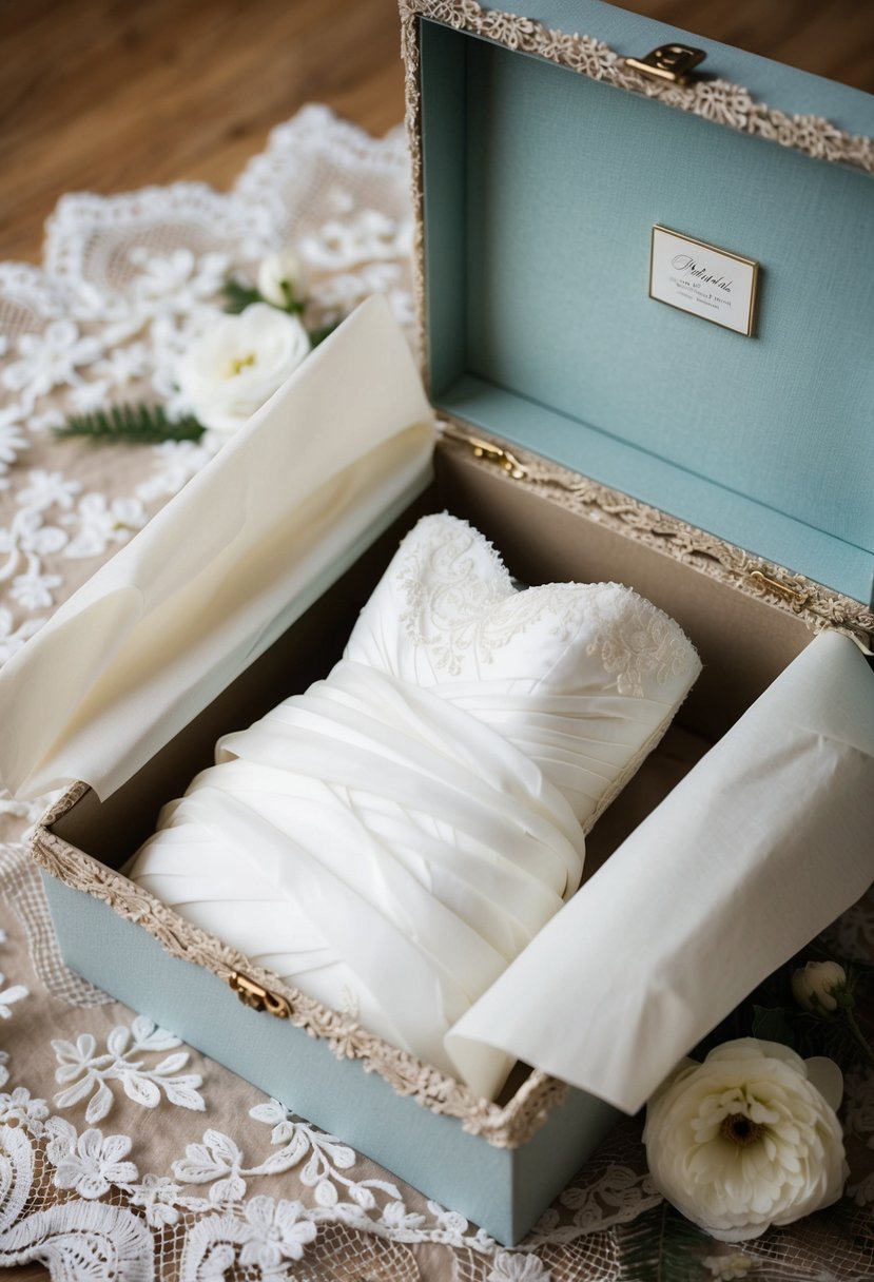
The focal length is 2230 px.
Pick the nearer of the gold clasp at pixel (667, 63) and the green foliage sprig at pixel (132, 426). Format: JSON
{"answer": "gold clasp"}
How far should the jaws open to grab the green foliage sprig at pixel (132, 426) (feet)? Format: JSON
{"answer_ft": 0.1}
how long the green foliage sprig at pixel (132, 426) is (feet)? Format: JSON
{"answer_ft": 0.4}
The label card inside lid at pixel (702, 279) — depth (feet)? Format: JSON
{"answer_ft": 4.5}
